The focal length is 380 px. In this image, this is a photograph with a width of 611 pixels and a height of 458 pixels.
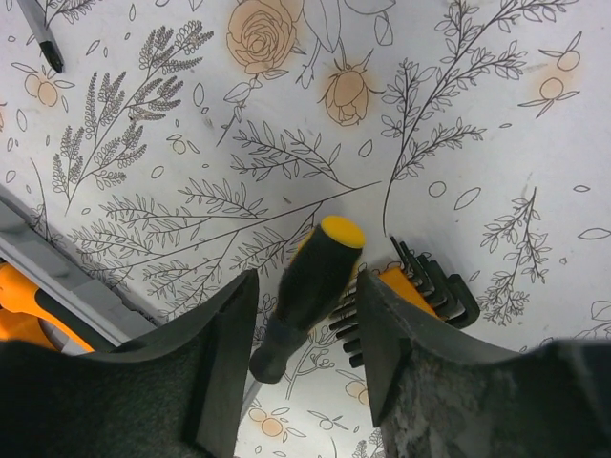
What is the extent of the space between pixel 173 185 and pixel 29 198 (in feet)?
0.276

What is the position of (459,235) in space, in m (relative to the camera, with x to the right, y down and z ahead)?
(0.057, 0.001, 0.142)

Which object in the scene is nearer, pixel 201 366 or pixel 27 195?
pixel 201 366

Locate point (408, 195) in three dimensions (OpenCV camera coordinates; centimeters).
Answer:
(3.8, -1.5, 14.2)

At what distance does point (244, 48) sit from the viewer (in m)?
0.140

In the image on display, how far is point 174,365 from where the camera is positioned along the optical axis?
0.061 metres

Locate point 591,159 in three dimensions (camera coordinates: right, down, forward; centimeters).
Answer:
(9.5, -2.5, 12.4)

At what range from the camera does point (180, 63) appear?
0.147m

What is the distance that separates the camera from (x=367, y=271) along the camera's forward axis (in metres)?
0.138

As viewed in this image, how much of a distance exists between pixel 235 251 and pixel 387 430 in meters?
0.099

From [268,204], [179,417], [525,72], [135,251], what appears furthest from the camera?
[135,251]

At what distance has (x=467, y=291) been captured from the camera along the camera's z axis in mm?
143

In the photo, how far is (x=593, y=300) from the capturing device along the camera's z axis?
0.138 m

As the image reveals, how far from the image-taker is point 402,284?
14.7cm

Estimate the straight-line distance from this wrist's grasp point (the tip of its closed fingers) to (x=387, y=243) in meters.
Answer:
0.035

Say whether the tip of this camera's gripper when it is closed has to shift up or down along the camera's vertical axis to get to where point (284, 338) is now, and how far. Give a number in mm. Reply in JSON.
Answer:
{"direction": "down", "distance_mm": 23}

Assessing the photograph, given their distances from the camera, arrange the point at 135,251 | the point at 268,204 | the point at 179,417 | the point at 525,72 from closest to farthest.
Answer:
the point at 179,417 < the point at 525,72 < the point at 268,204 < the point at 135,251

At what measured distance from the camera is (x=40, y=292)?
6.80 inches

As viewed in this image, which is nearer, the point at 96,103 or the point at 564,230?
the point at 564,230

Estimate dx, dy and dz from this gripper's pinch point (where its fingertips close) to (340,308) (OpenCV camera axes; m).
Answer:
(0.014, 0.014, 0.013)

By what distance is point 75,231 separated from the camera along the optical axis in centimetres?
18.5

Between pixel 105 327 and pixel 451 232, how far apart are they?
0.154 meters

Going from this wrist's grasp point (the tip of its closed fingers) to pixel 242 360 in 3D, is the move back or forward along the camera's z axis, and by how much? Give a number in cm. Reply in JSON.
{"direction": "back", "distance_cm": 3.4}

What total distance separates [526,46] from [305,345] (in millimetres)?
144

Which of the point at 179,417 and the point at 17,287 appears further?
the point at 17,287

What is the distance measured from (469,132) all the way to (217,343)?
10.8 cm

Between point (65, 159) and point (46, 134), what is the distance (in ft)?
0.046
